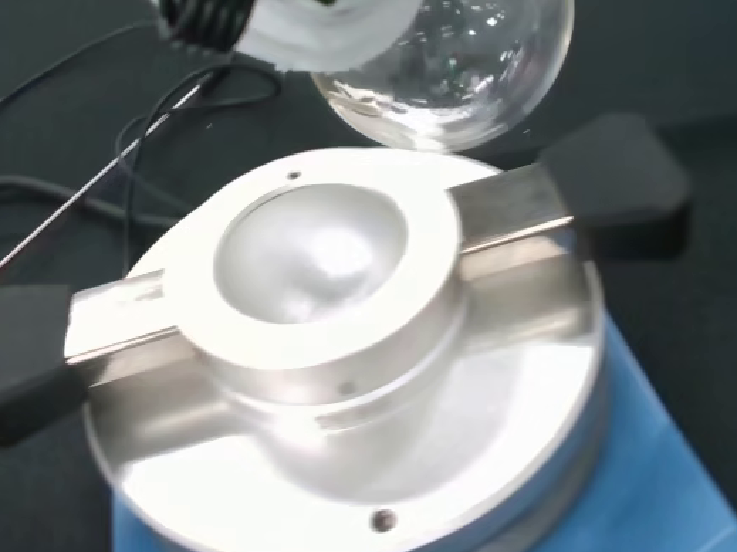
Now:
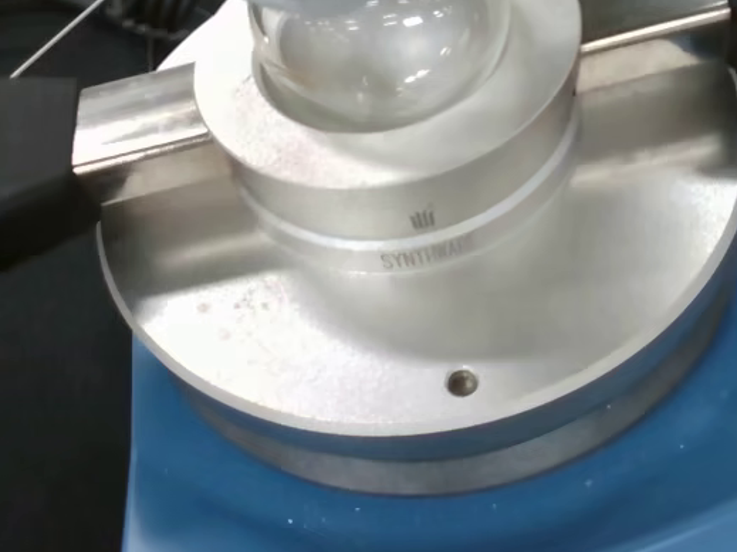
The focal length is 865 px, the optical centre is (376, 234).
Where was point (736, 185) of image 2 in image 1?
[589, 348]
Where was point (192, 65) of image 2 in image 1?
[162, 271]
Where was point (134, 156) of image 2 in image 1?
[116, 347]
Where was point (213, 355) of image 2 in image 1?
[182, 508]
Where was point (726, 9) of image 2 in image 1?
[569, 216]
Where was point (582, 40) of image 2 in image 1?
[462, 243]
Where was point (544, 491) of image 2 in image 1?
out of view
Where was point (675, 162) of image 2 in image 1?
[542, 332]
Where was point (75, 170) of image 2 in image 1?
[69, 361]
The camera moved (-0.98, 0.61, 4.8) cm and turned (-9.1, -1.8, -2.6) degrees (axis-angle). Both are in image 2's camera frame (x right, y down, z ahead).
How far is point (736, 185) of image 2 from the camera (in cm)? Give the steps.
Same point in image 1: (589, 348)
Lens distortion: small
Corrected for the turn = (589, 348) rotated by (9.1, 1.8, 2.6) degrees = (614, 220)
Parallax in x = 614 - 736 = -122 px
Pixels from centre = 614 - 376 = 238 px
Depth = (focal length * move right - pixels from centre * move ahead) / parallax = (865 * (-0.98) - 238 * 4.8) / (-122) = (-847.7 - 1142.4) / (-122) = -1990.1 / (-122) = 16.3 cm
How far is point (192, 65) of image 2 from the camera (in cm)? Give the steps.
Same point in image 1: (162, 271)
Lens distortion: small
Corrected for the turn = (162, 271) rotated by (9.1, 1.8, 2.6) degrees = (191, 124)
Parallax in y = 124 - 65 = 59 px
Pixels from centre = 124 - 234 = -110 px
Depth = (focal length * move down - pixels from centre * move ahead) / parallax = (865 * 0.61 - (-110) * 4.8) / 59 = (527.65 - (-528)) / 59 = 1055.65 / 59 = 17.9 cm
